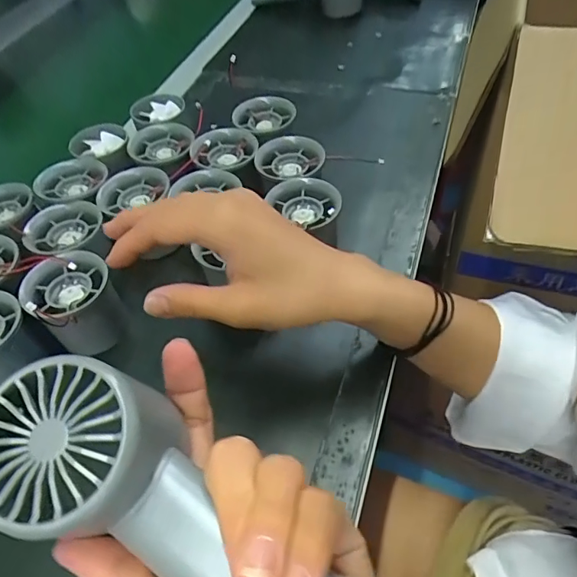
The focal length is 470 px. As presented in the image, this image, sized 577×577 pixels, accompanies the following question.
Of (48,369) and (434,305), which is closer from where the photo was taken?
(48,369)

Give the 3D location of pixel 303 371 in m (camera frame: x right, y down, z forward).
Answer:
(0.011, 0.064, 0.362)

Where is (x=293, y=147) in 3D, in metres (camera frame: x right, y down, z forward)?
(0.005, -0.116, 0.396)

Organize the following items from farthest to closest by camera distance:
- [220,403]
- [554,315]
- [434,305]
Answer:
[220,403]
[554,315]
[434,305]

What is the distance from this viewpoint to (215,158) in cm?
40.2

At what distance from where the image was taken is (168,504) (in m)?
0.150

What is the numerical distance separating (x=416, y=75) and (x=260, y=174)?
0.959 ft

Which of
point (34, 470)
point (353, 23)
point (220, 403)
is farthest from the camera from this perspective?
point (353, 23)

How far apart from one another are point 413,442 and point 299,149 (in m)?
0.649

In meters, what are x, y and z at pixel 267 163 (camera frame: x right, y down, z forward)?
(-0.016, -0.101, 0.389)

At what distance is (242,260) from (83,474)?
12.2 centimetres

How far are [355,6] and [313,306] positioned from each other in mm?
574

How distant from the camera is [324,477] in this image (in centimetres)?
26.8

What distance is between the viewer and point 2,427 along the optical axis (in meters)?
0.148

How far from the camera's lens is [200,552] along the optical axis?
0.142 m

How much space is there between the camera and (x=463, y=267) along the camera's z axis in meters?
0.526

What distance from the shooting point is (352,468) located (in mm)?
270

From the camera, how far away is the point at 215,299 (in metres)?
0.238

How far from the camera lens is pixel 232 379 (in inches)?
14.14

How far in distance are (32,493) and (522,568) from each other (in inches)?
14.32

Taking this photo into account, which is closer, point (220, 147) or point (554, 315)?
point (554, 315)

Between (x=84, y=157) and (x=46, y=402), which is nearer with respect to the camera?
(x=46, y=402)

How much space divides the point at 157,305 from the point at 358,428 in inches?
5.50
